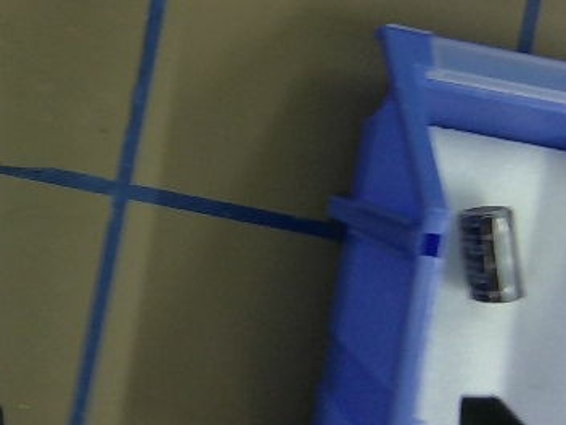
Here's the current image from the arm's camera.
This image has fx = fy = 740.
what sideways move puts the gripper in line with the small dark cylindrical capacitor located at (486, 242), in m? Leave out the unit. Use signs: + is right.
0.179
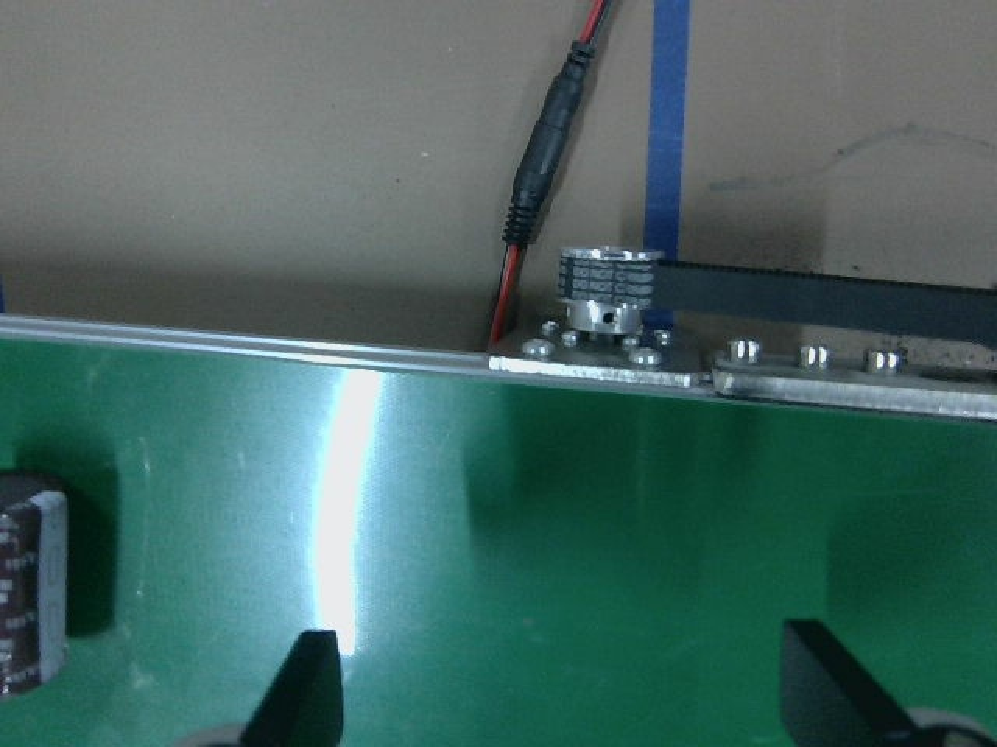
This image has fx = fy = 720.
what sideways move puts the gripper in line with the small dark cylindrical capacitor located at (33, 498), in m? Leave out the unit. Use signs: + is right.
-0.128
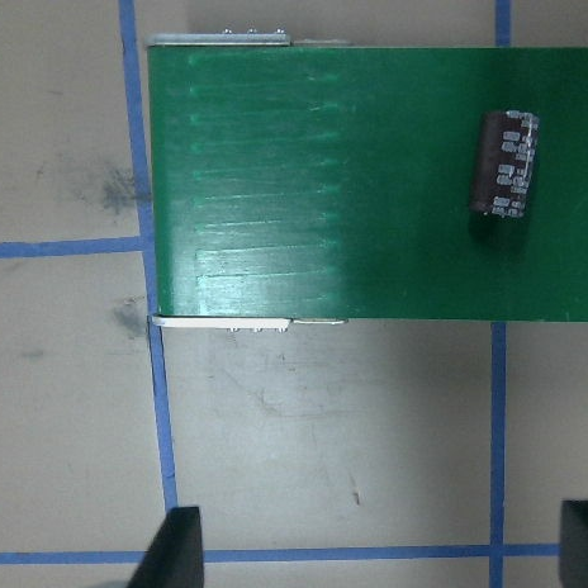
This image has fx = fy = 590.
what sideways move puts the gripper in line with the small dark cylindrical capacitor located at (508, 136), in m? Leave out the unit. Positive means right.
0.081
